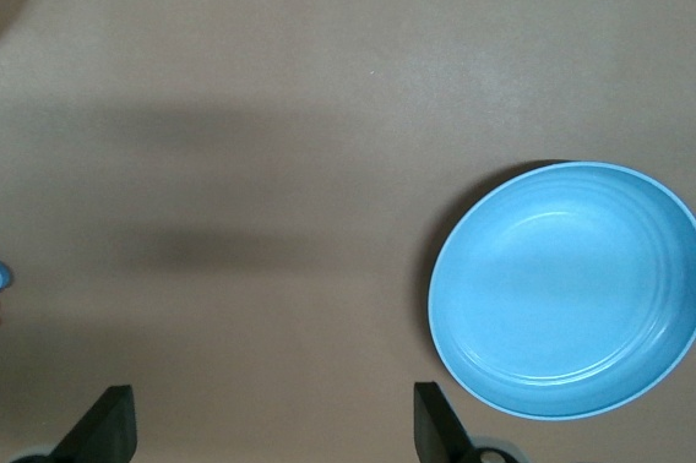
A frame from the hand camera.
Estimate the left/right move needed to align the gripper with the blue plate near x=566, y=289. 21.0 cm to the right
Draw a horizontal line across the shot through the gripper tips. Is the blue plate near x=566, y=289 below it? No
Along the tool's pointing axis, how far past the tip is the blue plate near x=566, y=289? Approx. 19.1 cm
